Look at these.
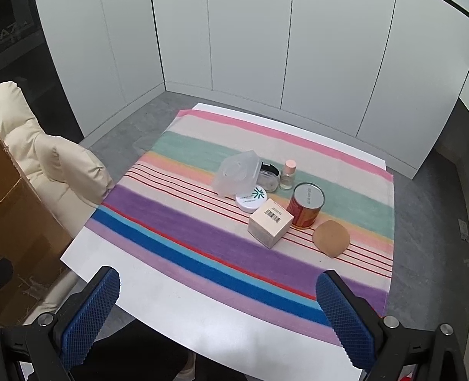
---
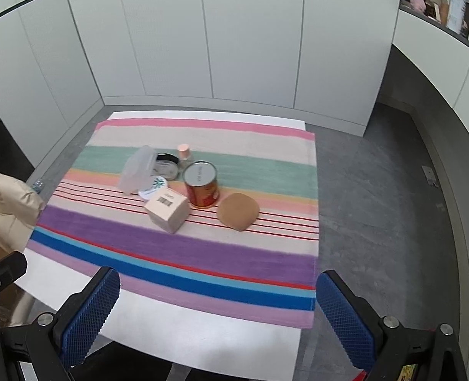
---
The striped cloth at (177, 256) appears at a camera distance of 345 millimeters.
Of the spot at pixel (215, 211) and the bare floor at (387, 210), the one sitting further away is the bare floor at (387, 210).
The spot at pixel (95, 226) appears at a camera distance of 377 millimeters.
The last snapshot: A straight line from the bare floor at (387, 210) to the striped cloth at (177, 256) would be 992 millimeters long.
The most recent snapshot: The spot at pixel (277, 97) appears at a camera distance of 1213 millimeters.
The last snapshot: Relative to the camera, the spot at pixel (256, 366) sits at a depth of 244 millimeters.
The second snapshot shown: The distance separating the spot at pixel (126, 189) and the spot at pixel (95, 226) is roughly 92 millimeters.
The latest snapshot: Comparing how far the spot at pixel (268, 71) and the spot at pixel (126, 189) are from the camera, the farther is the spot at pixel (268, 71).
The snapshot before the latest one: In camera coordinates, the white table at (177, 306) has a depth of 305 millimeters.
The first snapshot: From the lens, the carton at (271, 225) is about 346 millimeters away.
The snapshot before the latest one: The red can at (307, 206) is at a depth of 352 millimeters.
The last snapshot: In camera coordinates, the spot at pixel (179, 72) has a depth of 1221 millimeters.
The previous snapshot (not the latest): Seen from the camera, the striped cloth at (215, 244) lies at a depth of 371 millimeters.
